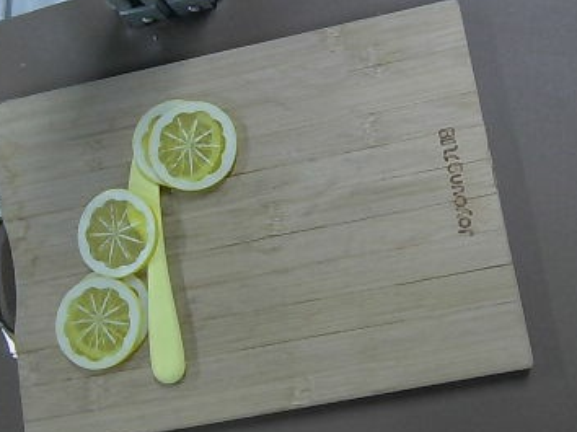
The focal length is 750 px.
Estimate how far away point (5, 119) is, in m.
0.519
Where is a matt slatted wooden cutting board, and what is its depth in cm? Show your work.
Pixel: (343, 269)
Endpoints: (16, 266), (494, 183)
Size in pixels = sqrt((494 - 16)^2 + (266 - 183)^2) = 485 px
True size ≈ 32.1 cm
Distance = focal length * true size / size in pixels = 750 * 32.1 / 485 = 49.6 cm
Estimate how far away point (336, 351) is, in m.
0.469
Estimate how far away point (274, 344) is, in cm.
47.5
